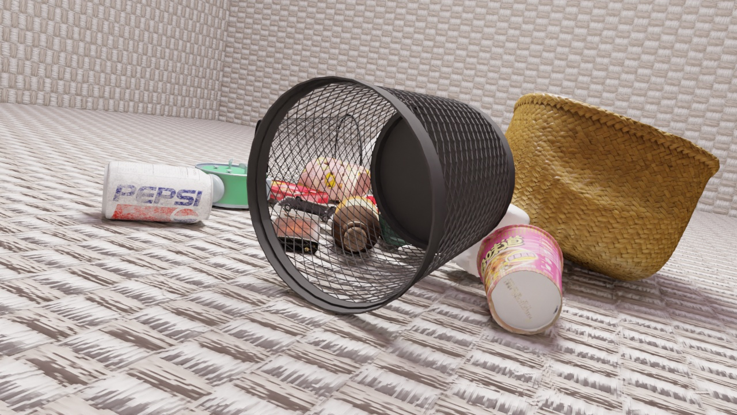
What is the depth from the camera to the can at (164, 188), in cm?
72.7
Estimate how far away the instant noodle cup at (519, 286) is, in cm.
56.4
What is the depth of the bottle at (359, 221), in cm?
73.8
